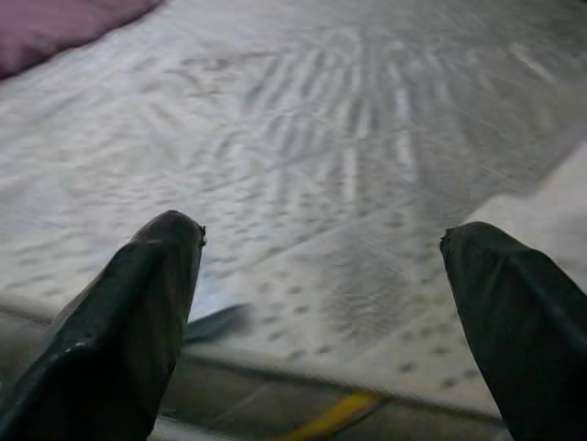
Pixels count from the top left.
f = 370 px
Query: What's the camera depth reading for the spot at pixel (366,136)? Use inches. Leave out the unit.
Result: 17.8
Query: Which one is more distant from the lens: the spot at pixel (523,310) or the spot at pixel (167,80)?
Result: spot at pixel (167,80)
Query: What's the depth to the spot at pixel (559,296)? Use inches. Leave out the unit.
Result: 2.5
Query: nearer the camera? the spot at pixel (125,288) or the spot at pixel (83,153)
Result: spot at pixel (125,288)
Query: Range to the spot at pixel (159,230)? Use inches. Leave out the unit.
Result: 3.2
